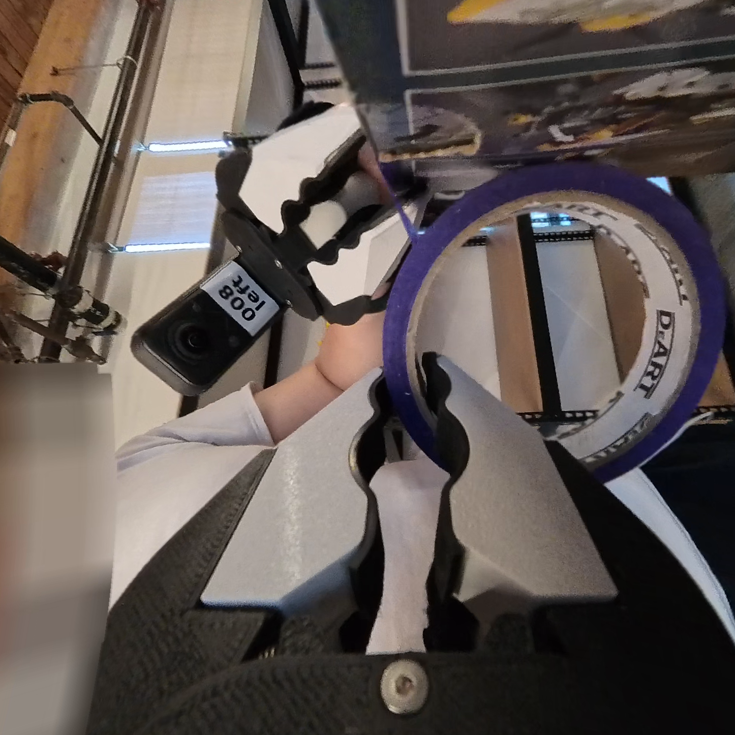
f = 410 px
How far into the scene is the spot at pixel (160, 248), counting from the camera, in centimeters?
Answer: 252.7 centimeters
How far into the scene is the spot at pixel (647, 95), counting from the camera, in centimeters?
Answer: 6.8 centimeters
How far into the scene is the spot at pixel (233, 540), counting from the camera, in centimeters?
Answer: 7.4 centimeters
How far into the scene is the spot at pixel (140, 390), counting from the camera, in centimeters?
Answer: 218.8 centimeters
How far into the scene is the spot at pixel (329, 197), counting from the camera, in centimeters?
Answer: 21.5 centimeters
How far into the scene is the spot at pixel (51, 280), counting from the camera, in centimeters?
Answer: 224.5 centimeters
